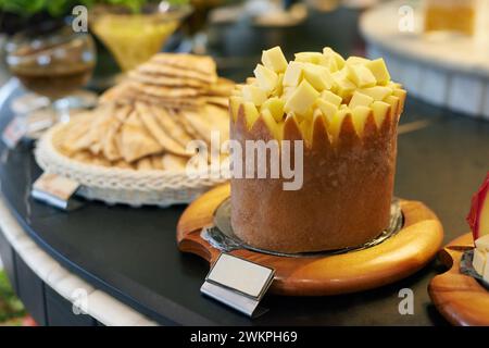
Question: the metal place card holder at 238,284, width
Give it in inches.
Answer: 2.8 in

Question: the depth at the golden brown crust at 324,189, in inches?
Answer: 45.2 in

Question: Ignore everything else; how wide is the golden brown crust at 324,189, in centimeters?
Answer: 21.7 cm

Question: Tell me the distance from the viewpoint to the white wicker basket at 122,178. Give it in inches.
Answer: 55.6 in

